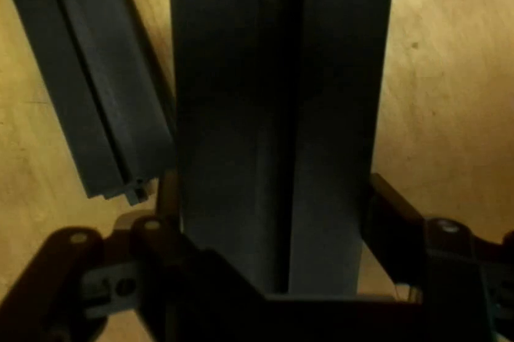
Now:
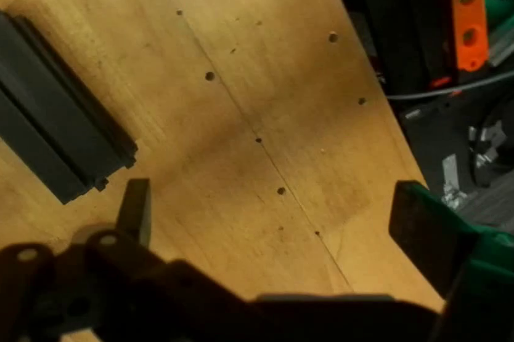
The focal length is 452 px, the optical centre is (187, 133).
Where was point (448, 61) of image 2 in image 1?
out of view
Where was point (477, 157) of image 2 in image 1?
out of view
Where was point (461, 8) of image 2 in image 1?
out of view
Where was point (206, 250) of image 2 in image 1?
out of view
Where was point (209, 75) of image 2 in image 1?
hidden
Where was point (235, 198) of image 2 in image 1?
hidden
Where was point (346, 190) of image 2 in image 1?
hidden
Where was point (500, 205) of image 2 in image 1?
out of view
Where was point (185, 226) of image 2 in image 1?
hidden
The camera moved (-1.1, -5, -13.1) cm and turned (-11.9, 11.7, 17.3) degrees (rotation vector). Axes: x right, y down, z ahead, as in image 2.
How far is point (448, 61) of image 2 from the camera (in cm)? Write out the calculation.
In image 1: out of view, so can't triangulate
Depth by eye ≈ 56.9 cm
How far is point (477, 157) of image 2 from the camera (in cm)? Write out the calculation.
In image 1: out of view, so can't triangulate
Depth by eye ≈ 63.8 cm
